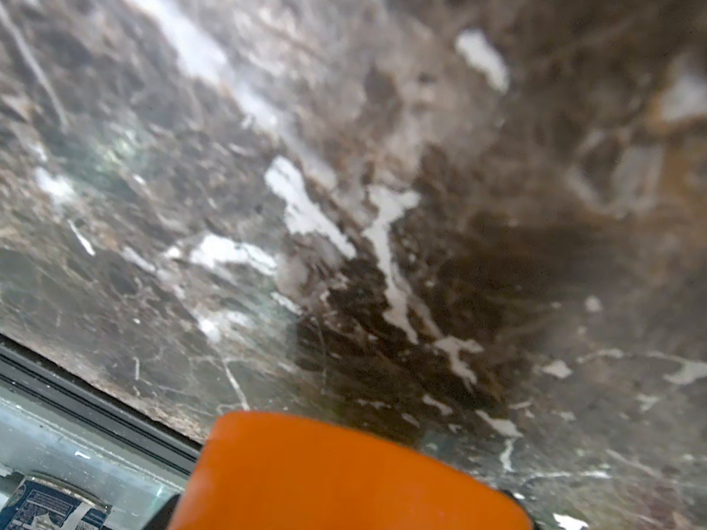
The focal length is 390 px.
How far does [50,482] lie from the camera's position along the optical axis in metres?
0.33

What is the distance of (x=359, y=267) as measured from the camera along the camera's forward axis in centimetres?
7.2

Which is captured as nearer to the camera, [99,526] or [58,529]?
[58,529]

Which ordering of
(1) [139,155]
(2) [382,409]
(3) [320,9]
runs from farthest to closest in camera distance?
(2) [382,409]
(1) [139,155]
(3) [320,9]

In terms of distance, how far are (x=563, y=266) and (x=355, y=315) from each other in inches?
1.51

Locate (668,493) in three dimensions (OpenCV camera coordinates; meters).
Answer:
(0.077, 0.053, 0.096)

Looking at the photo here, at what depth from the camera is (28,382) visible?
168mm

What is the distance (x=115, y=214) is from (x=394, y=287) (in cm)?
5.8

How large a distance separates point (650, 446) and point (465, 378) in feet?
0.14

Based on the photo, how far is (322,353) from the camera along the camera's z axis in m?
0.09

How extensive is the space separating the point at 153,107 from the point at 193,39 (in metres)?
0.01

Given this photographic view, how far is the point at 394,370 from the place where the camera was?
0.299 feet

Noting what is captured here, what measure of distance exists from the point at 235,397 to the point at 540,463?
0.09 m

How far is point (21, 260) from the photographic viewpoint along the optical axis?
0.10m

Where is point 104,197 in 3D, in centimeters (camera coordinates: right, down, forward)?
(-4.9, -1.2, 7.6)

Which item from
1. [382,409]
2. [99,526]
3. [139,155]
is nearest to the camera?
[139,155]

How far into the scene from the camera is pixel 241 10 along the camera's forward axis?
0.05 metres

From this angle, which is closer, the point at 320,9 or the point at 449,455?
the point at 320,9

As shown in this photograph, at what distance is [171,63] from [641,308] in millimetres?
78

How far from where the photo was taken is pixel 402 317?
0.255ft

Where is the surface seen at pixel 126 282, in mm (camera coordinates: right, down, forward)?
(-57, 4, 95)

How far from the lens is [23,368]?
16.1 centimetres

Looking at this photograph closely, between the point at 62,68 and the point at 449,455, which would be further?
the point at 449,455
